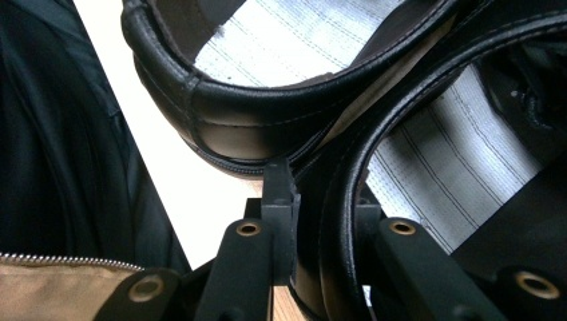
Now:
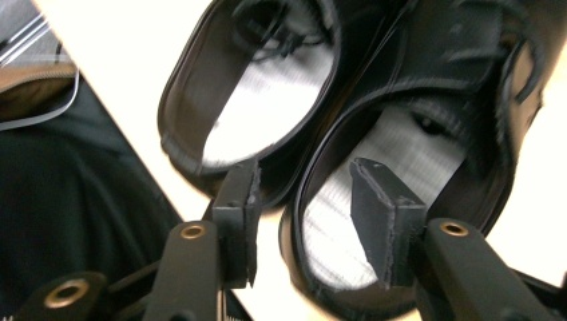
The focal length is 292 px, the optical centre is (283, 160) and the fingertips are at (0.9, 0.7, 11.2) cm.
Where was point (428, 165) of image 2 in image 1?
[485, 168]
